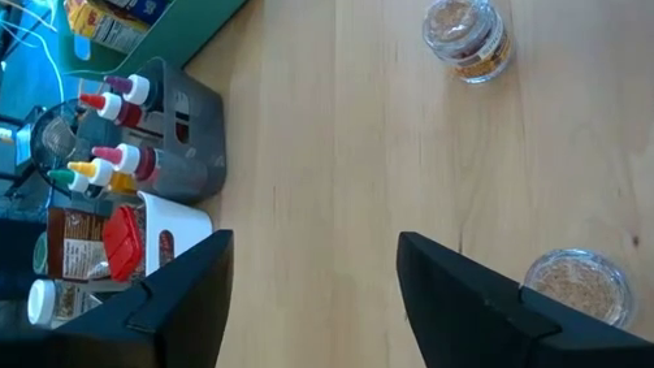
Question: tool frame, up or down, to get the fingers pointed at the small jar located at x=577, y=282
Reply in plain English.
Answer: In the gripper frame, pointing straight at the small jar located at x=577, y=282 requires the gripper to move down.

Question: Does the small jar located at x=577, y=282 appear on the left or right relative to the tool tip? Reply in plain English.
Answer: The small jar located at x=577, y=282 lies to the gripper's right.

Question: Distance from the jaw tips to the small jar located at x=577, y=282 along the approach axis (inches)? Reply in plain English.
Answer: Projected onto the approach axis, the distance from the fingertips to the small jar located at x=577, y=282 comes to 2.1 in.

